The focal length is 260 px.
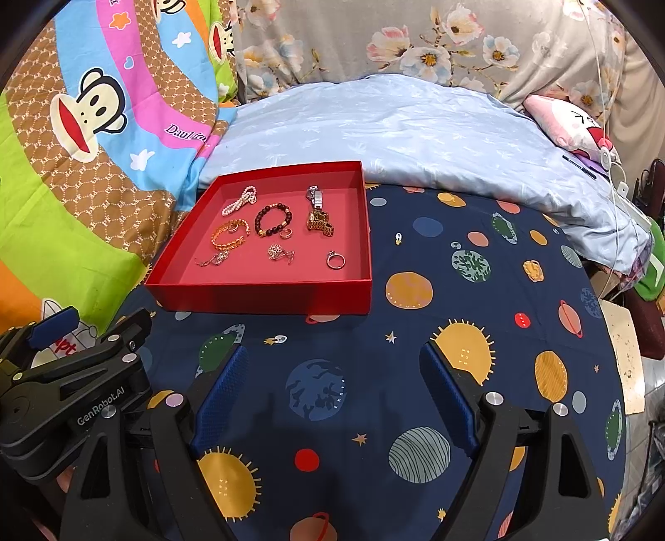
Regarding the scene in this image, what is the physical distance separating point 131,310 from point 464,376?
0.379 metres

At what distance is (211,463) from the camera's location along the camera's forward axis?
159 mm

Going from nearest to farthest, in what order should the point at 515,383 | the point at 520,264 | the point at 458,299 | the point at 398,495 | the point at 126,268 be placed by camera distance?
the point at 398,495
the point at 515,383
the point at 458,299
the point at 520,264
the point at 126,268

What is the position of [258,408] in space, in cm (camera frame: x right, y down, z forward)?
(-6.4, 10.9, 19.4)

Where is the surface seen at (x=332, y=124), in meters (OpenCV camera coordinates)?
(-0.004, -0.364, 0.525)

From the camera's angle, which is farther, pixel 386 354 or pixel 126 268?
pixel 126 268

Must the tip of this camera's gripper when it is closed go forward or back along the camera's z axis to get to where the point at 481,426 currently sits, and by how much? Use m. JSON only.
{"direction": "back", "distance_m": 0.068}

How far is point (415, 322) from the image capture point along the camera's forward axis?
0.769 feet

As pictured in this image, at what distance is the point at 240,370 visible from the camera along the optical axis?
105 millimetres

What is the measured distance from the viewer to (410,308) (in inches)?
9.63

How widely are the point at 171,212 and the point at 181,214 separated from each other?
3.7cm

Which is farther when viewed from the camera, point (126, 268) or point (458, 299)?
point (126, 268)

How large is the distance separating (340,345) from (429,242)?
172 mm

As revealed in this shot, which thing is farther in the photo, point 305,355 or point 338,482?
point 305,355

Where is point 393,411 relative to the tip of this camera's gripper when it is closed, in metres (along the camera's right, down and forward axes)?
(0.047, 0.069, 0.056)

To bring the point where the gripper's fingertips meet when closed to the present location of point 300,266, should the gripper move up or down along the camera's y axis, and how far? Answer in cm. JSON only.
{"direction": "up", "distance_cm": 5.2}

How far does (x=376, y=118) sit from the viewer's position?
54.9 centimetres

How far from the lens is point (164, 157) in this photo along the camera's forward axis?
1.305 ft

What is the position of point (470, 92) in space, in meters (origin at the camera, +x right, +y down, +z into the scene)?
(0.584, -0.799, 0.763)

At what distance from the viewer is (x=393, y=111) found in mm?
602

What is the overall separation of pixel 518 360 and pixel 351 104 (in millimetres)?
816

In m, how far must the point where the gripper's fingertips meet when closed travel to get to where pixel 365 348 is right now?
0.101

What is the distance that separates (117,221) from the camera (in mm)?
302

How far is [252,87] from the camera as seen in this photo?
2.898ft

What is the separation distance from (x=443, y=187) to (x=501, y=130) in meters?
0.506

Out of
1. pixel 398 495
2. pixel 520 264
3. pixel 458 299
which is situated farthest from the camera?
pixel 520 264

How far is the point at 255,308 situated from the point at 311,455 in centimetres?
14.5
